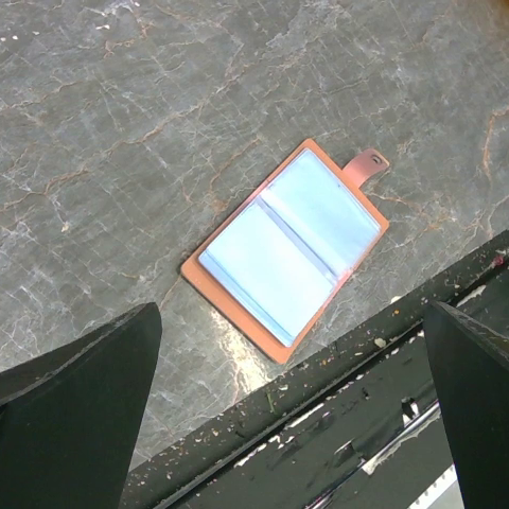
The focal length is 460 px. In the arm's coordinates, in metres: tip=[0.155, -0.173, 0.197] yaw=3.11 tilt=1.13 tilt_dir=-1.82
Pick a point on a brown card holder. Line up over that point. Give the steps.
Brown card holder: at (370, 161)
Spot straight below the gripper: (181, 333)
Offset right in the image ≈ 0.142 m
Offset up in the image ≈ 0.142 m
Image right, in the arm's axes = (cos(yaw), sin(yaw)) = (cos(3.11), sin(3.11)) = (-1.000, 0.032)
Image up, in the arm's axes = (-sin(yaw), cos(yaw)) = (-0.032, -1.000)
Move = offset right × image right + offset up × image up = 0.142 × (-1.000, 0.032) + 0.142 × (-0.032, -1.000) = (-0.147, -0.137) m
Target = tip + move = (0.155, -0.173) + (-0.147, -0.137) = (0.008, -0.310) m
Distance to move = √((-0.147)² + (-0.137)²) = 0.201 m
Lined up before the move (within 0.02 m)? 0.201 ≥ 0.02, so no
